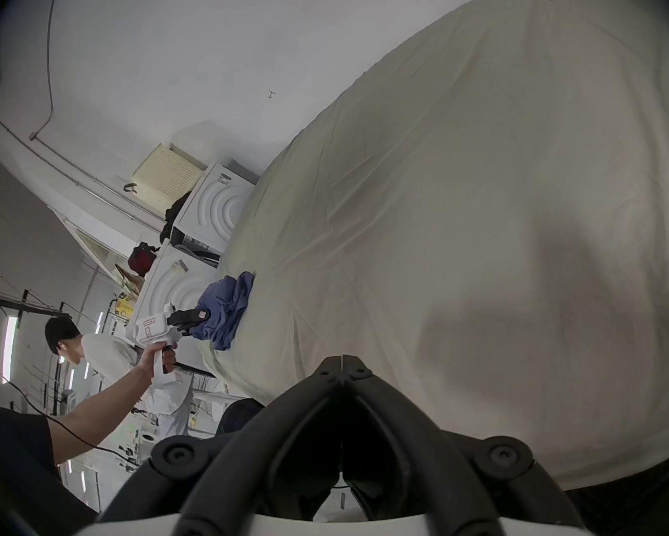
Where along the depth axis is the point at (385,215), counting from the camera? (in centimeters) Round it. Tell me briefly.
Depth: 26 cm.

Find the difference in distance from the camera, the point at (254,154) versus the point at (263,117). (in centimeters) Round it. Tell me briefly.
About 27 cm.

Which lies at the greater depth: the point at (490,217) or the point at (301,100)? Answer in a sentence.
The point at (301,100) is deeper.

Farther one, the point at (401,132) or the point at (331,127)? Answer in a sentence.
The point at (331,127) is the more distant one.

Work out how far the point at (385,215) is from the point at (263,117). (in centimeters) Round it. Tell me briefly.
About 131 cm.

